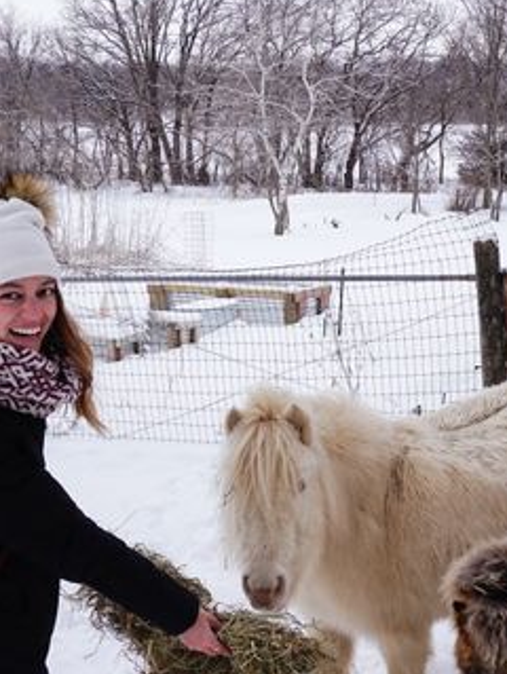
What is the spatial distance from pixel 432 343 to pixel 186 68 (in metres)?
33.0

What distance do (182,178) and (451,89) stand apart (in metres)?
12.5

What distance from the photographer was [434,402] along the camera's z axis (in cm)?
807

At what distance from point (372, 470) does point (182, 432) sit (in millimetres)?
4671

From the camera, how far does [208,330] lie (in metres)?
11.6

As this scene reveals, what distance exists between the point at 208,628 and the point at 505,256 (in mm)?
18813

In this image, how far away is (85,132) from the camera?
141 feet

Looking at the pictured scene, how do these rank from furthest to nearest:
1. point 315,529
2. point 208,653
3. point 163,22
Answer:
1. point 163,22
2. point 315,529
3. point 208,653

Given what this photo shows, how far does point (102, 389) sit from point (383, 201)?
2362cm

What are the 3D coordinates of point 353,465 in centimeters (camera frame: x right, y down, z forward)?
(37, 48, 319)

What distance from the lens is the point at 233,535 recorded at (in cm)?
272

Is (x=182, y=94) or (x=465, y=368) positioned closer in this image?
(x=465, y=368)

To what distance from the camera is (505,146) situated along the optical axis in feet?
111

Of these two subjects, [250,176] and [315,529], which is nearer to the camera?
[315,529]

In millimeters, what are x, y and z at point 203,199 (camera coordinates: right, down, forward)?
(-1940, -5409, 35477)

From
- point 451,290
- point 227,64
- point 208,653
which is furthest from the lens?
point 227,64

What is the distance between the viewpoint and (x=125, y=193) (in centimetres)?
3616

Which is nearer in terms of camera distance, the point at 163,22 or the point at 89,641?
the point at 89,641

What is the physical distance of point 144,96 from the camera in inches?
1587

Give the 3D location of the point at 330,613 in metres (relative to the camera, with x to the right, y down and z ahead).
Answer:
(0.29, 1.03, 3.19)

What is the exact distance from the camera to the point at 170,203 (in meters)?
32.4

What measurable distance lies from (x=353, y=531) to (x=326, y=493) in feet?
0.81

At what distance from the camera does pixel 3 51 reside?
156 feet
